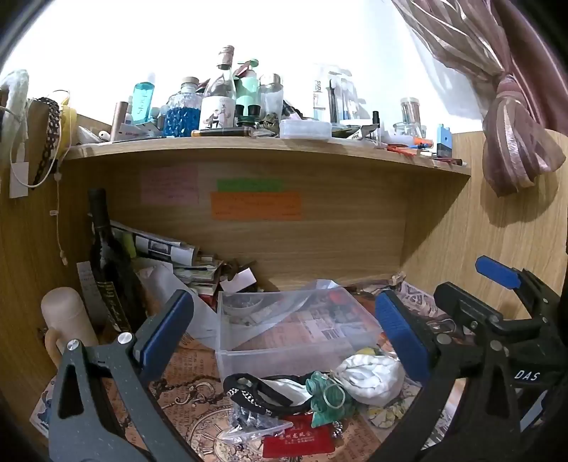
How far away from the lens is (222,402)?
8.77 inches

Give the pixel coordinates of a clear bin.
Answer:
(284,341)

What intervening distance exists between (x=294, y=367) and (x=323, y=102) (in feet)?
1.66

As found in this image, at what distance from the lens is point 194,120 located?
26.9cm

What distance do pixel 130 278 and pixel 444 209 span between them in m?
0.65

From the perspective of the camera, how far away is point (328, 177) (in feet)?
1.64

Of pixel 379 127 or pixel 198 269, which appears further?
pixel 198 269

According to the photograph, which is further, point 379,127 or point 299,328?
point 299,328

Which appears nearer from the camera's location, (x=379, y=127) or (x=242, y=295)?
(x=379, y=127)

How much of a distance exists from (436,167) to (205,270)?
46.5 cm

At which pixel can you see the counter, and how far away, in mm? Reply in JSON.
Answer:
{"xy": [199, 401], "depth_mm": 214}

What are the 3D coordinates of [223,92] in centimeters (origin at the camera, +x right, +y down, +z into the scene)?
(-8.8, -20.0, 26.3)

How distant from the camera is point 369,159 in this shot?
0.956ft

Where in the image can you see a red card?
[298,441]

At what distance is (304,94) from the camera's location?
46.2 centimetres

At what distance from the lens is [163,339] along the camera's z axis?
0.07 meters

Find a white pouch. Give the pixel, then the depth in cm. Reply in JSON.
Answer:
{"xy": [373, 378], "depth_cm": 21.4}

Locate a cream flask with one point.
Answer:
(65, 316)

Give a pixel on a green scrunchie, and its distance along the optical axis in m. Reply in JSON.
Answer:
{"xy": [328, 395], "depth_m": 0.194}

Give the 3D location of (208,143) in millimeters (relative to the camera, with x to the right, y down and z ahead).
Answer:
(-92, -105, 240)

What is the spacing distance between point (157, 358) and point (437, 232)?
0.57m

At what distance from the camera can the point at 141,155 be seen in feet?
0.90

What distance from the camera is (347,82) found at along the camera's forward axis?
0.42 meters
